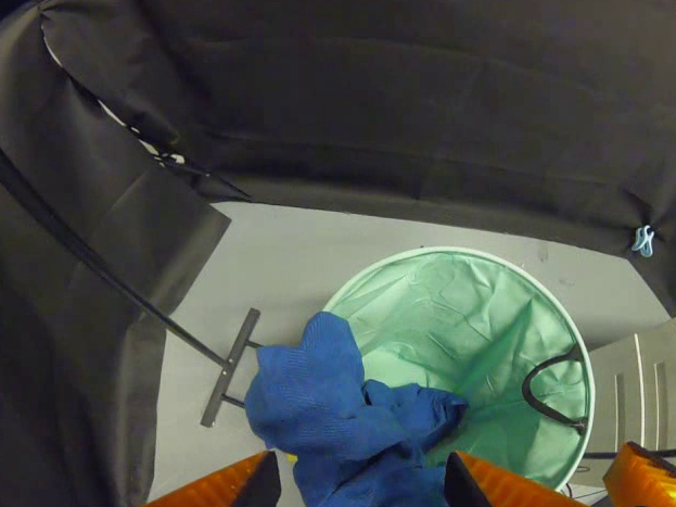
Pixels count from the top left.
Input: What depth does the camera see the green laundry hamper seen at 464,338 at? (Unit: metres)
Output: 0.594 m
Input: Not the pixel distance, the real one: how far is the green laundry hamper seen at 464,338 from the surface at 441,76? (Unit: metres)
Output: 0.619 m
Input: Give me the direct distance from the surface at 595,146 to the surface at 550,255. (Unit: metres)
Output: 0.494 m
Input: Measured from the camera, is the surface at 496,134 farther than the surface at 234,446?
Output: yep
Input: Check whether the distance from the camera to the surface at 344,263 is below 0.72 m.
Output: nope
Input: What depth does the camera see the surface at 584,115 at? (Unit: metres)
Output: 0.636 m
